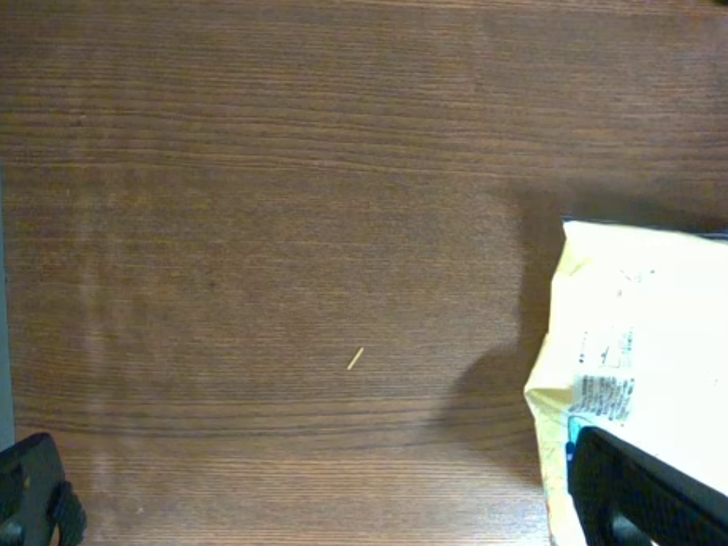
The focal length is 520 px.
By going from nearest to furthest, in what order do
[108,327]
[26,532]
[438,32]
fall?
[26,532], [108,327], [438,32]

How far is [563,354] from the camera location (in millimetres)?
305

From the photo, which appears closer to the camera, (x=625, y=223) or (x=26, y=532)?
(x=26, y=532)

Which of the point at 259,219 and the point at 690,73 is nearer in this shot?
the point at 259,219

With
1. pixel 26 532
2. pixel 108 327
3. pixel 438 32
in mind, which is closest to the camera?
pixel 26 532

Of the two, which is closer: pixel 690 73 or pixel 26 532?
pixel 26 532

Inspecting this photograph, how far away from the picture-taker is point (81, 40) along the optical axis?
30.4cm

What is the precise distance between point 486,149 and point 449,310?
0.338 feet

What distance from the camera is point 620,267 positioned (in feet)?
0.983

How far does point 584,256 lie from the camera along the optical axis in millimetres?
302

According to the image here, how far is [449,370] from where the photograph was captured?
325 mm

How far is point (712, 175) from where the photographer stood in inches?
13.66

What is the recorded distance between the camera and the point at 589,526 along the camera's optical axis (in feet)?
0.302

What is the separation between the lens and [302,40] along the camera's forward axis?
319 millimetres

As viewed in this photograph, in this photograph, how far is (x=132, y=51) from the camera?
0.307m

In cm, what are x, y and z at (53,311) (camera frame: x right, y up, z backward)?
(-19.0, -2.4, -29.9)

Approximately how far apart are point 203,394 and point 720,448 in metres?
0.307

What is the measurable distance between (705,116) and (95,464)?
0.442 meters

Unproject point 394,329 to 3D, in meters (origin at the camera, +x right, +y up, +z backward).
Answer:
(0.018, -0.035, -0.322)

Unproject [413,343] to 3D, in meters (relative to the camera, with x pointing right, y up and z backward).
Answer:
(0.030, -0.044, -0.323)

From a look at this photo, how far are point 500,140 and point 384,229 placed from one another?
92 millimetres

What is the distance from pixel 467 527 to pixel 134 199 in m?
0.290

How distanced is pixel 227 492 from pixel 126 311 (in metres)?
0.127
